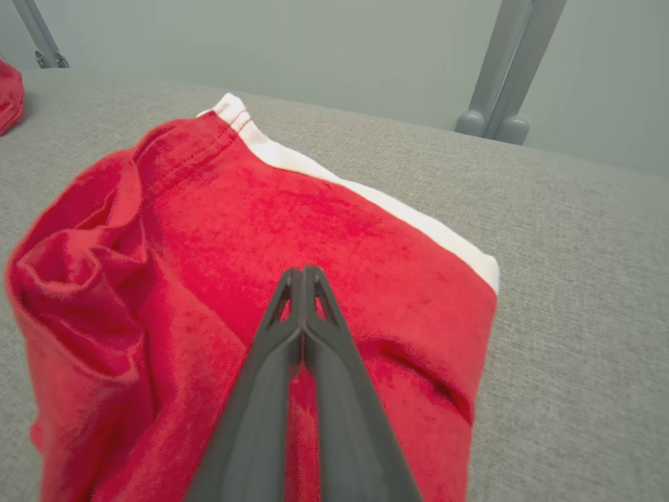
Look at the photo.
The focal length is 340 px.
Prompt: I need to know: is the spot at pixel (145, 121) over 200 mm from the camera?
Response: yes

Prompt: Between the spot at pixel (590, 199) and the spot at pixel (663, 434), how far is it? Measure in mm. Roughly is fine.
Response: ~135 mm

Prompt: Assess if the spot at pixel (177, 21) is at a larger distance from the camera than the spot at pixel (456, 167).
Response: yes

Prompt: Distance from the spot at pixel (145, 121) to the spot at pixel (472, 63)? Measure in mm. Roughly is fine.
Response: ~428 mm

Prompt: What's the camera depth reading for the spot at pixel (590, 199)? Measure in mm. Roughly is fine.
Response: ~222 mm

Prompt: Between the spot at pixel (663, 434) and the spot at pixel (614, 252), what's closest to the camera?
Response: the spot at pixel (663, 434)

Prompt: Range to the spot at pixel (472, 63)? Measure in mm. Roughly is fine.
Response: ~482 mm

